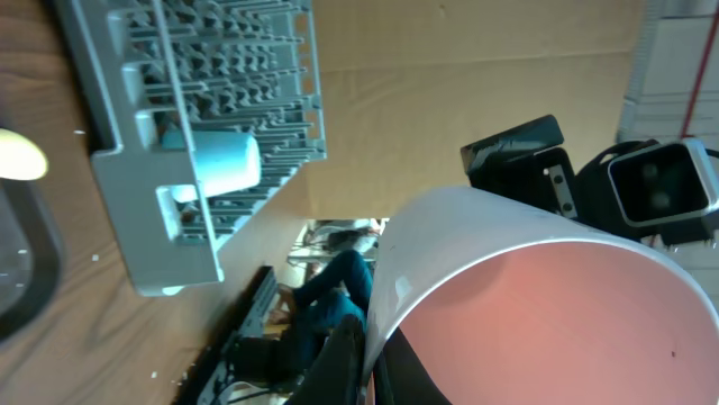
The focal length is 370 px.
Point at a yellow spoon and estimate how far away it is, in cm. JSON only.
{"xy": [24, 162], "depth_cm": 26.1}
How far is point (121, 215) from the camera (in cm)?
35.8
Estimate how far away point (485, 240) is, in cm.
7.7
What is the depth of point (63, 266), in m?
0.297
